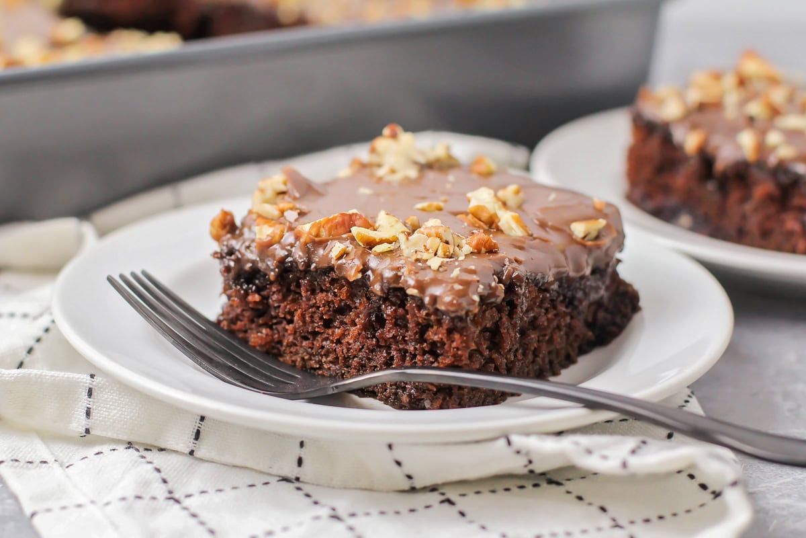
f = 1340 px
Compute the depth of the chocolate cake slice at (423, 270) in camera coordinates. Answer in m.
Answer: 0.307 metres
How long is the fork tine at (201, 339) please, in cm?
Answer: 4.6 centimetres
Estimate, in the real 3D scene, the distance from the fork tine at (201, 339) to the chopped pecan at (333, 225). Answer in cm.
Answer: 4.3 centimetres
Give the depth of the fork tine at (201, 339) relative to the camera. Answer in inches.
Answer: 13.0 inches
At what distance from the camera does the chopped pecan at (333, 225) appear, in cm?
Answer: 32.5 centimetres
